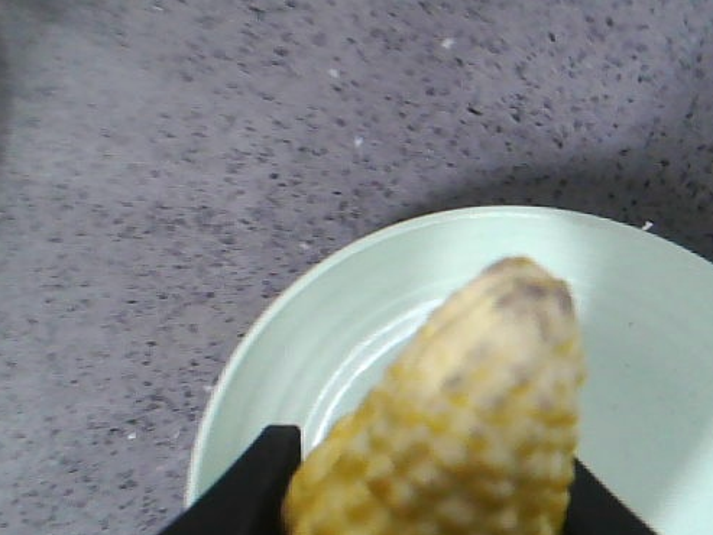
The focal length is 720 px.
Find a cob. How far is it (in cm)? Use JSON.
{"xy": [425, 511], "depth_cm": 7.7}
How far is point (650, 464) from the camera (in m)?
0.197
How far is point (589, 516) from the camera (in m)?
0.088
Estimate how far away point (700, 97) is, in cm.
19.6
